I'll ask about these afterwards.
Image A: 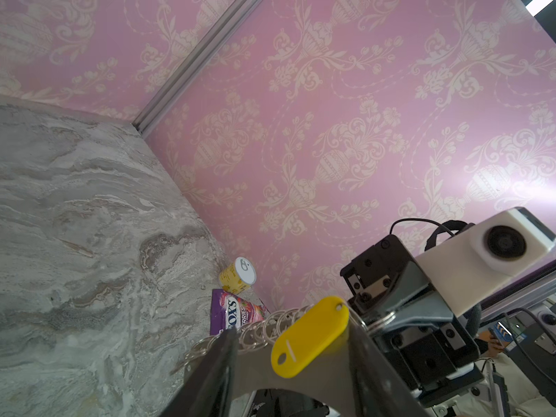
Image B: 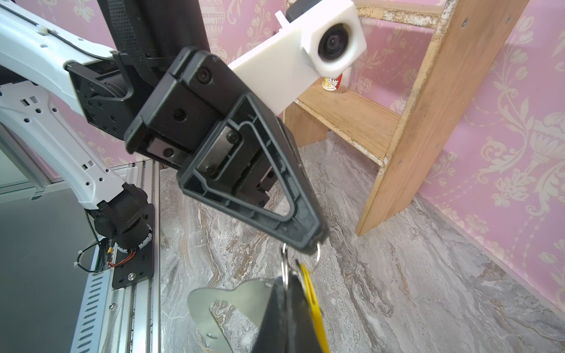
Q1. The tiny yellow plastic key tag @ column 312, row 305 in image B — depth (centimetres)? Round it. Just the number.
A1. 8

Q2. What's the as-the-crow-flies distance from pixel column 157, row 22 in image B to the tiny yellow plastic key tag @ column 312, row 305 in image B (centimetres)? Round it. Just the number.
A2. 18

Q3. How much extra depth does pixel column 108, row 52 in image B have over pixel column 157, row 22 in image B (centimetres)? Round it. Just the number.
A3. 9

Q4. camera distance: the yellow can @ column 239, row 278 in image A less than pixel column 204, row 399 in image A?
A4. Nope.

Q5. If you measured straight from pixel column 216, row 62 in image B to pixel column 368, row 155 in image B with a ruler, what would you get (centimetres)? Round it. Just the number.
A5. 37

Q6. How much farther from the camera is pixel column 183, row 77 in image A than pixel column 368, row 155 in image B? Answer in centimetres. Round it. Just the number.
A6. 29

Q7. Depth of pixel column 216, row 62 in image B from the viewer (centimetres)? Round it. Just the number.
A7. 10

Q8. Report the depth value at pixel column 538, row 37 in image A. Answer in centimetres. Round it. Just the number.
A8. 49

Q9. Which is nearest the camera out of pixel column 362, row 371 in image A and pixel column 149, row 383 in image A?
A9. pixel column 362, row 371 in image A

